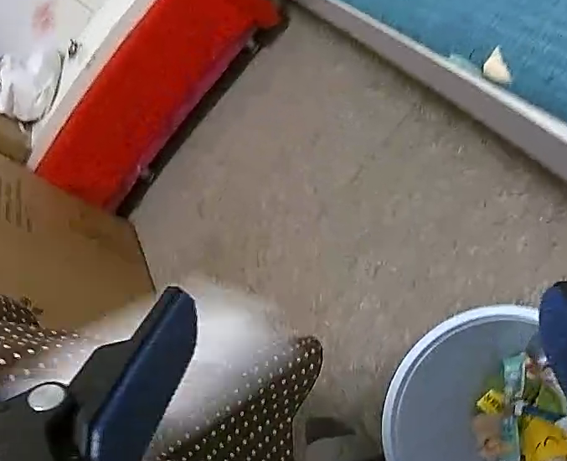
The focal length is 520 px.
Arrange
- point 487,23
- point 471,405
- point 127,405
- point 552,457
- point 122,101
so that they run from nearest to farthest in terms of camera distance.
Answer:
point 127,405, point 487,23, point 552,457, point 471,405, point 122,101

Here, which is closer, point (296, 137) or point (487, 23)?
point (487, 23)

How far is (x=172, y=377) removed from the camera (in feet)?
0.343

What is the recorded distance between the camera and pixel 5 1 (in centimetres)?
133.2

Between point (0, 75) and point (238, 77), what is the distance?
29.10 inches

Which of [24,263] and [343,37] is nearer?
[24,263]

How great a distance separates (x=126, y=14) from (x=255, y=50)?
40.8 cm

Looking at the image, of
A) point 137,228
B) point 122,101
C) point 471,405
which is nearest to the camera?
point 471,405

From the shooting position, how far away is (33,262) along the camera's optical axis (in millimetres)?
1120

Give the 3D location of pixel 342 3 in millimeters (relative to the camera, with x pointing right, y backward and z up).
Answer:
(72, -623, 293)

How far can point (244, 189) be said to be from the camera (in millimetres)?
1269

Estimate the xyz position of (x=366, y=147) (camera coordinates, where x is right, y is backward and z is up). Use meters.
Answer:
(0.171, -1.054, 0.173)

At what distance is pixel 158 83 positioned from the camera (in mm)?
1352

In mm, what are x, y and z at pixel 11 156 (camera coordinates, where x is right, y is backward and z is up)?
(-781, -1315, 179)

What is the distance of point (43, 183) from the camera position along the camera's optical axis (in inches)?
52.14

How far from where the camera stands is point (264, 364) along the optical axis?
0.442 m

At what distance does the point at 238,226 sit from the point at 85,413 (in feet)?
3.815

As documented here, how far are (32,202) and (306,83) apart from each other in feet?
2.542

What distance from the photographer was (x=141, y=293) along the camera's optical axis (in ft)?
4.346

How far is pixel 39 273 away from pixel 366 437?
81.4 cm

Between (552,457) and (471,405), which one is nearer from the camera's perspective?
(552,457)

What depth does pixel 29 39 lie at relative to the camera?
1442mm

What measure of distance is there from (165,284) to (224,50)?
65.6cm
